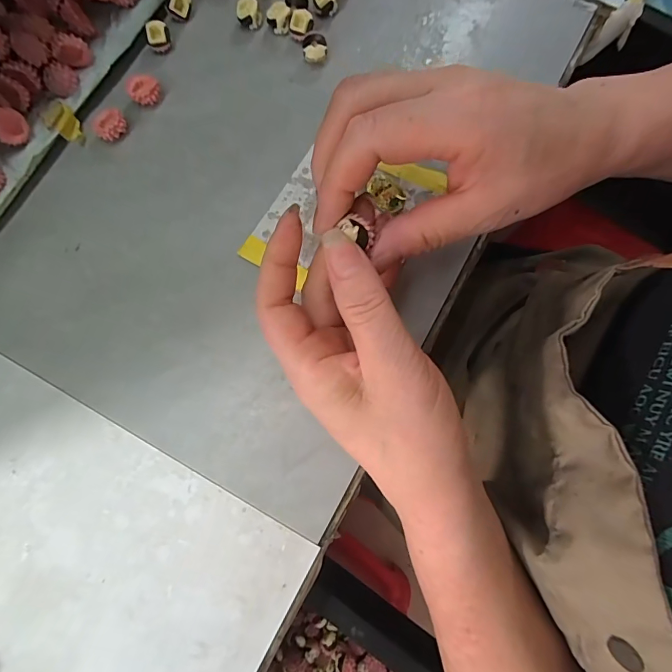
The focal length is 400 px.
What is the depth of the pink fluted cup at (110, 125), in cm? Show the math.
Edges: (92, 125), (128, 125)
Real size ≈ 2.3 cm
Apparent size = 128 - 92 = 36 px
Depth = focal length × real size / apparent size = 400 × 2.3 / 36 = 25.6 cm
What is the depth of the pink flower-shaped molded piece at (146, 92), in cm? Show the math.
Edges: (126, 90), (161, 90)
Real size ≈ 2.3 cm
Apparent size = 161 - 126 = 35 px
Depth = focal length × real size / apparent size = 400 × 2.3 / 35 = 26.3 cm
